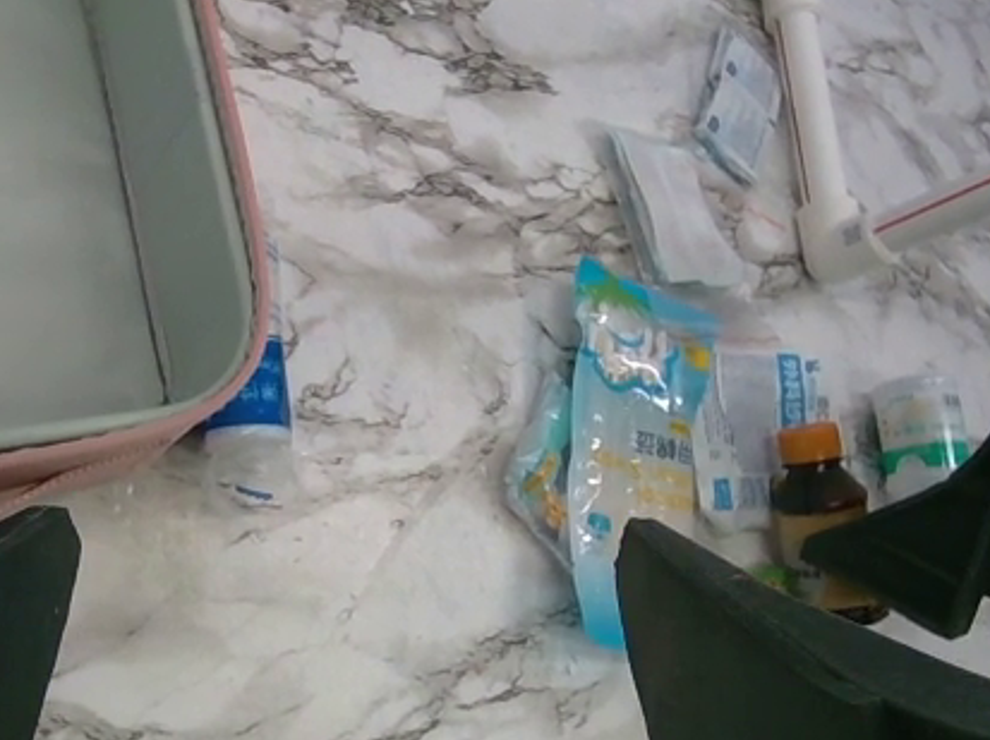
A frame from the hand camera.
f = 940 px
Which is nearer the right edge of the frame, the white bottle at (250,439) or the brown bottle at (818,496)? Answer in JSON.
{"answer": "the brown bottle"}

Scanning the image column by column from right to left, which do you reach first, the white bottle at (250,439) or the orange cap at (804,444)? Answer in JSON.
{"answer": "the orange cap"}

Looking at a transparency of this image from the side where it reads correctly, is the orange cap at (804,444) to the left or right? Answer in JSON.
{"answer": "right"}

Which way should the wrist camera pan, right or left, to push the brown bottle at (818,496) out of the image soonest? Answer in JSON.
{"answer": "left"}

